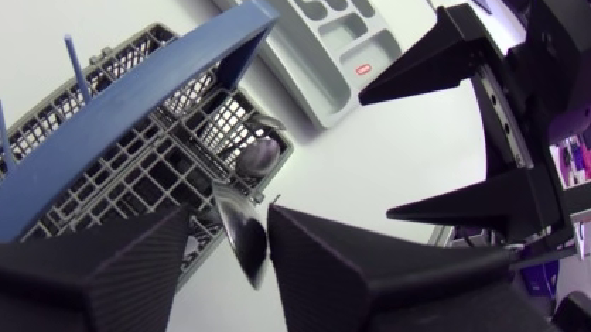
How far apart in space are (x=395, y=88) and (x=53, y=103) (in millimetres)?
217

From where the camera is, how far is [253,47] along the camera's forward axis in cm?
17.9

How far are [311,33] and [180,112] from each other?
273mm

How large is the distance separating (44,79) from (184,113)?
20.4cm

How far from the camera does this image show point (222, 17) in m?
0.130

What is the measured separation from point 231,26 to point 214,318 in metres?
0.272

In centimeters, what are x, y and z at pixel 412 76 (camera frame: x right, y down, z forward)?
(7.4, -5.2, 18.3)

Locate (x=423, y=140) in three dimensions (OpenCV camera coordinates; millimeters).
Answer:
(228, -39, 537)

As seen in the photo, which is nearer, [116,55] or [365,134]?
[116,55]

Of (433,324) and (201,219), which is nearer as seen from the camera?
(433,324)

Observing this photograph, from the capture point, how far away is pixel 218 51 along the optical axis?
0.121 meters

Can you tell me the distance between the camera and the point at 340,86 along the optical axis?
0.432m

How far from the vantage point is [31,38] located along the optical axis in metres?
0.254

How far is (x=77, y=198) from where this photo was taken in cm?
15.5

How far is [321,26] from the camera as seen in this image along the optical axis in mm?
423

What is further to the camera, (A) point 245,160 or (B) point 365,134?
(B) point 365,134

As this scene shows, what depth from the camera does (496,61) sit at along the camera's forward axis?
0.155m
